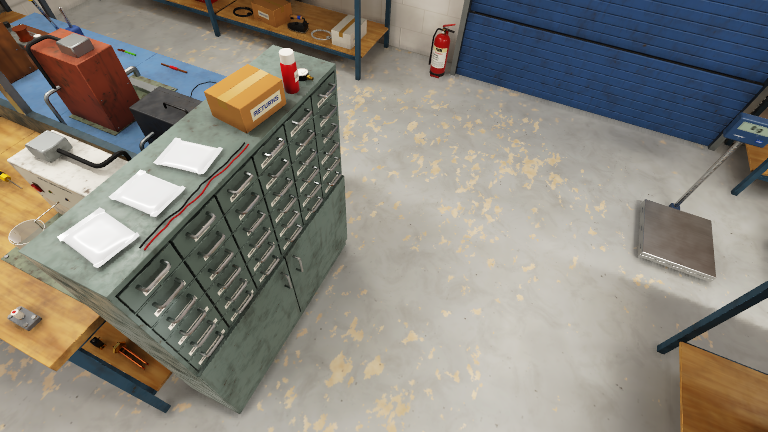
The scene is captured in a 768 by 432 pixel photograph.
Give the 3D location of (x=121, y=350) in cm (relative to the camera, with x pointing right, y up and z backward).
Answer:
(-127.2, -65.2, -191.7)

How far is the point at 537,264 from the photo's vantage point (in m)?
2.613

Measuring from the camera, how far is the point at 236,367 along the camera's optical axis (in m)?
1.714

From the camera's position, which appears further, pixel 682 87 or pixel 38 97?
pixel 682 87

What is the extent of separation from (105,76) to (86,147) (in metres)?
0.515

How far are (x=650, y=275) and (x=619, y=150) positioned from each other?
48.18 inches

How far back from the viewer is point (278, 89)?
1349 mm

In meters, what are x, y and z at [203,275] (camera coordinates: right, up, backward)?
(-0.582, -0.192, -1.275)

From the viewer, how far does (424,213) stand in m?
2.831

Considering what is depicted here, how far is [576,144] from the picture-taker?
3.363m

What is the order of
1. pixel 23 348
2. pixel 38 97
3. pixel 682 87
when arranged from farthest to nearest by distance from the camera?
pixel 682 87 → pixel 38 97 → pixel 23 348

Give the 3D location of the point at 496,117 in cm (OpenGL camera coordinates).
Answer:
(100.6, 88.1, -353.6)

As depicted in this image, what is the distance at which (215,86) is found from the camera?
130.2 centimetres

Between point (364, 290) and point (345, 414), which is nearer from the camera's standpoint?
point (345, 414)

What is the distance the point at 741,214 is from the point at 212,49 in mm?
4828

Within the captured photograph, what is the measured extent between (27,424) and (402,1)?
4069 mm

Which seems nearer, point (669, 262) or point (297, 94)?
point (297, 94)

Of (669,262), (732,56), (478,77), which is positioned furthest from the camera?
(478,77)

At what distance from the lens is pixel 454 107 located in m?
3.596

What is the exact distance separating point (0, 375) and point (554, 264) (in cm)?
320.8

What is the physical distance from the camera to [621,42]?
124.31 inches

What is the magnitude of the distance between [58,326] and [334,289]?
136.5 centimetres

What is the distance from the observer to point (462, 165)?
10.320 ft
